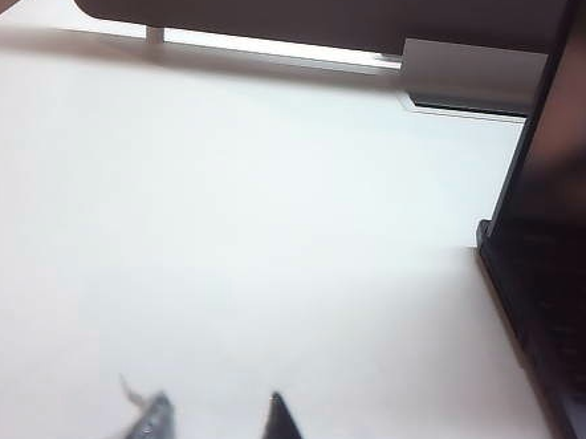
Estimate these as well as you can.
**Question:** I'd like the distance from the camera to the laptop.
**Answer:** Around 16.3in.

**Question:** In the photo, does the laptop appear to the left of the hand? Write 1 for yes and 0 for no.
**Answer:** 0

